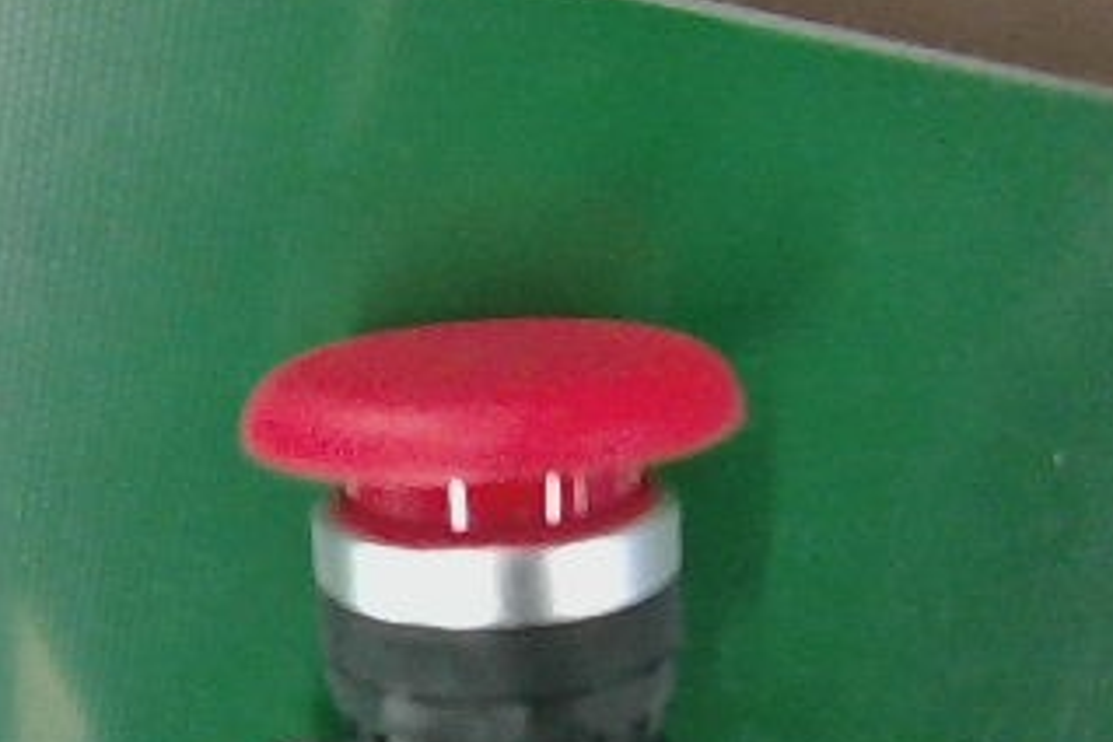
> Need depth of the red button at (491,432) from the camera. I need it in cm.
Approx. 12.4 centimetres
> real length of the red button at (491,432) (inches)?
Approx. 1.6 inches
